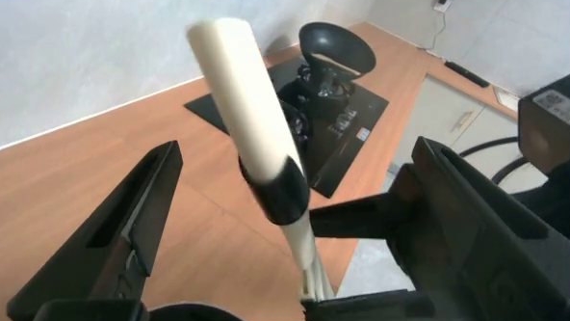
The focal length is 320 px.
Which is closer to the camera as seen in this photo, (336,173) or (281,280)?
(281,280)

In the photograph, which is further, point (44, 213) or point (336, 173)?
point (336, 173)

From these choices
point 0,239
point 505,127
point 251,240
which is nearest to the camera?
point 0,239

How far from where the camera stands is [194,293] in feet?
1.433

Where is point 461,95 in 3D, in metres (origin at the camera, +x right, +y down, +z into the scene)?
(0.892, -0.327, 1.608)

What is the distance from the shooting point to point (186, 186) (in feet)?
1.887

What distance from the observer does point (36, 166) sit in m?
0.487

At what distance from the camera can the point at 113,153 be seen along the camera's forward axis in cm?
56.2

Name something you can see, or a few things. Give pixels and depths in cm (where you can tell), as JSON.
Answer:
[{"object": "dark pan", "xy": [333, 47], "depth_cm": 100.9}, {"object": "black cooktop", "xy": [353, 142]}]

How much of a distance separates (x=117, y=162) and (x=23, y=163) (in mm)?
136

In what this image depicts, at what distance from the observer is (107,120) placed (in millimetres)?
613

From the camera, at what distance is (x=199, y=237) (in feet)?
1.668

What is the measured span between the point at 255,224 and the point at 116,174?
0.852 feet

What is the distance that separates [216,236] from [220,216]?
0.046 meters

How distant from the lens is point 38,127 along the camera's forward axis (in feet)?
1.725

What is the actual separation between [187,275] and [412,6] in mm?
1799

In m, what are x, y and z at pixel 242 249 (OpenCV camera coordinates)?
(-0.073, 0.149, 0.525)

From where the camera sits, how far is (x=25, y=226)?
1.352ft
